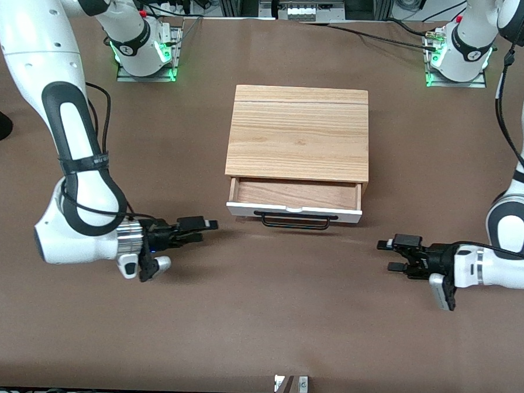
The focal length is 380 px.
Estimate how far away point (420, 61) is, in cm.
128.7
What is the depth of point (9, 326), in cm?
101.2
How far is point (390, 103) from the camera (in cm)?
123.5
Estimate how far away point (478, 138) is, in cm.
118.7
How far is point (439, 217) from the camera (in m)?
1.11
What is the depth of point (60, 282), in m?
1.05
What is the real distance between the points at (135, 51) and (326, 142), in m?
0.70
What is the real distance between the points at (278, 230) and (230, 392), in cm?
43.9
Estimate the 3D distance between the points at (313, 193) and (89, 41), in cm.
98.6
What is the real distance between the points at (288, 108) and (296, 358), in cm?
64.5
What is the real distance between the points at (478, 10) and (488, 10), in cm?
2.5
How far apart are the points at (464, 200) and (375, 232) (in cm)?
28.3
